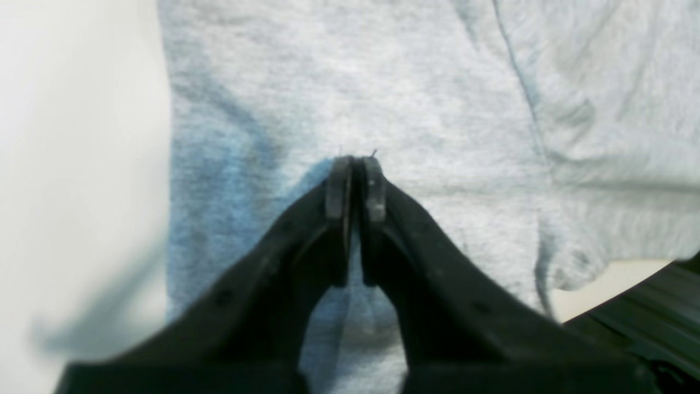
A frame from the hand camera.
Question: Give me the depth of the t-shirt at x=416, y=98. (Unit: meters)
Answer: approx. 0.123 m

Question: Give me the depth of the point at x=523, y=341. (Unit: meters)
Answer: approx. 0.050 m

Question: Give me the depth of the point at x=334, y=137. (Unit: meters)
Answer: approx. 0.117 m

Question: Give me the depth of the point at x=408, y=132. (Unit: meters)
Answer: approx. 0.123 m

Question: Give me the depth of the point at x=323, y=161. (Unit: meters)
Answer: approx. 0.117 m

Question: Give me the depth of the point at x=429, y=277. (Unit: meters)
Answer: approx. 0.065 m

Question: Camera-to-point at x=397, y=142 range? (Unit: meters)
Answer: approx. 0.123 m

